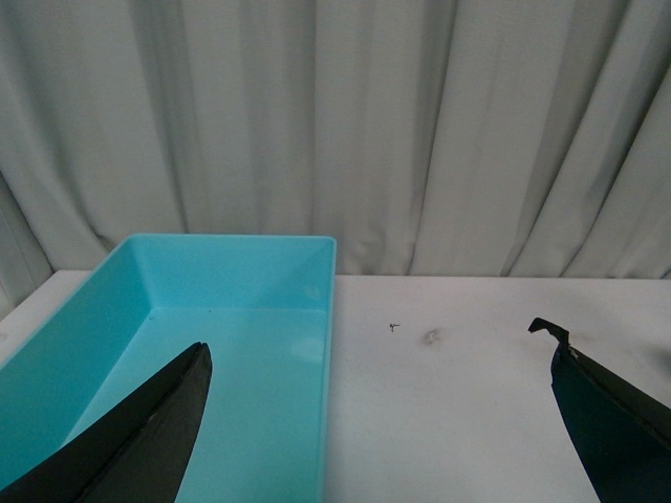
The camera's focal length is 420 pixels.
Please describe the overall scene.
An empty turquoise bin stands on the left side of a white table that bears a few small marks. A pale grey curtain hangs behind the table. Two dark gripper fingers extend into view from the lower part of the image.
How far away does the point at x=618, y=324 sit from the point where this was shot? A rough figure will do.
51 cm
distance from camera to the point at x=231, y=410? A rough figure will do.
39 cm
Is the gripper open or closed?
The gripper is open.
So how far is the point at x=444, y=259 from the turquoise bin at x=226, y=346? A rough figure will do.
31 cm
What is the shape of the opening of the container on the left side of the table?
The opening of the container is rectangular with rounded corners.
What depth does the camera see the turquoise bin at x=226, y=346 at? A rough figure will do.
46 cm
